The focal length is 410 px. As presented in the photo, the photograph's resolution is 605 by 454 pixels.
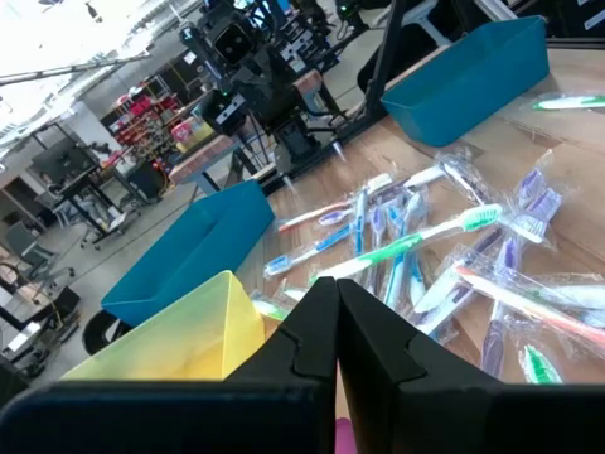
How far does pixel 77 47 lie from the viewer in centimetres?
446.4

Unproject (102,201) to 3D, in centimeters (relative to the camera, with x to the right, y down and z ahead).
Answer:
(-255.2, -33.0, 520.2)

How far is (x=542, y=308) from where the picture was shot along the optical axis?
0.831 ft

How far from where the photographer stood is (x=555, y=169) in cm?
36.5

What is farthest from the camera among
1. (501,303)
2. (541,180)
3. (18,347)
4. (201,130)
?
(18,347)

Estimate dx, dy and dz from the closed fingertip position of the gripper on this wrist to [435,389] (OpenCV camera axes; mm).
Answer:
(7, 2, -55)

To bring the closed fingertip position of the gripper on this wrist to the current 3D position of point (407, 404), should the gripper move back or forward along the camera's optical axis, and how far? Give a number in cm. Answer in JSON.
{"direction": "back", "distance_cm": 5.1}

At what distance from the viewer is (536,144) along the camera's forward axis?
0.41m

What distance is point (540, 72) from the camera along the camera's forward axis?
0.51 metres

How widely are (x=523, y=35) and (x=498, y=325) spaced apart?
39.4cm

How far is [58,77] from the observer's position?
450.8 cm

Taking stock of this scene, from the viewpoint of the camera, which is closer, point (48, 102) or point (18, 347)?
point (18, 347)

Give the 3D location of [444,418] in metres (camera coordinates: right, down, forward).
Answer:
(0.016, 0.022, 0.047)

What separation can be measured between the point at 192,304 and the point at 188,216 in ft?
1.16

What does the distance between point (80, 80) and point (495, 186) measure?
5.25m

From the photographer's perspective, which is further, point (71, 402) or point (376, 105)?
point (376, 105)

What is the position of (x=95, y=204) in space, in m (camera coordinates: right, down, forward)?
(-2.630, -0.279, 5.163)

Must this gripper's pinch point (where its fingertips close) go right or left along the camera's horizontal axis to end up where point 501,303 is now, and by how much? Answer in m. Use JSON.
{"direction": "right", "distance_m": 0.123}

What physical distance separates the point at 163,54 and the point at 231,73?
4712mm

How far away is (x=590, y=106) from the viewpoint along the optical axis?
40.8 centimetres

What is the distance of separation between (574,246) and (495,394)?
1.006 feet

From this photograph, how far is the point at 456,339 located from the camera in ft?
0.93

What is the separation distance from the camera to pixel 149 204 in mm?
5518

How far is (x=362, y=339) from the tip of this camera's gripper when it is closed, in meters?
0.03

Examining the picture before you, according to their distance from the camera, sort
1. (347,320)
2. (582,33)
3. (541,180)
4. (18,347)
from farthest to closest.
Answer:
(18,347) → (582,33) → (541,180) → (347,320)

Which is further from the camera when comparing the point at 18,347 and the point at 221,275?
the point at 18,347

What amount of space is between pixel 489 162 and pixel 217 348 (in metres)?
0.37
